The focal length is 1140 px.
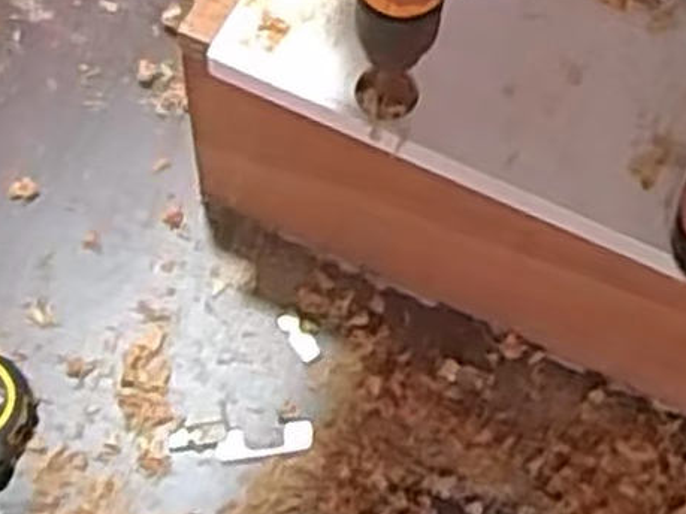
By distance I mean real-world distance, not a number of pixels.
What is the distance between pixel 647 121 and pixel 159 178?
1.244ft

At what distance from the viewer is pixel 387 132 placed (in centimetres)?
60.4

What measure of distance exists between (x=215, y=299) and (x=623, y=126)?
325mm

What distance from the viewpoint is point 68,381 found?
78.5 centimetres

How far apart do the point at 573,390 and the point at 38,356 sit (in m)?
0.373

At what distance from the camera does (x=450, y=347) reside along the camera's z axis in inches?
31.66

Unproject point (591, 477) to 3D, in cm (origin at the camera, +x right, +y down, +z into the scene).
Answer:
(16.3, 14.6, 77.1)

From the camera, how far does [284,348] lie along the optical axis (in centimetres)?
80.1

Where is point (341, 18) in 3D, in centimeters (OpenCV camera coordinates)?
(-0.1, -13.5, 64.0)

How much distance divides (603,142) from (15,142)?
0.459m

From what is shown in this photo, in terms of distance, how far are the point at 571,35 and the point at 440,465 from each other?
0.301 metres

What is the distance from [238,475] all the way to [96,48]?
0.358 meters

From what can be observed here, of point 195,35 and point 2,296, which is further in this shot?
point 2,296

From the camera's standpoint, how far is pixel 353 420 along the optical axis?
30.49 inches

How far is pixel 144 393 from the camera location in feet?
2.560

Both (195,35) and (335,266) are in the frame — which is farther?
(335,266)

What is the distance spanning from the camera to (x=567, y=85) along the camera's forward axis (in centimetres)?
62.8

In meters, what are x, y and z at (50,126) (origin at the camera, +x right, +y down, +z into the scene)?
(-0.226, -0.101, 0.862)

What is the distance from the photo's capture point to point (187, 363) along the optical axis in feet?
2.594

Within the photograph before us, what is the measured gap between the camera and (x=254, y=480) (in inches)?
29.93
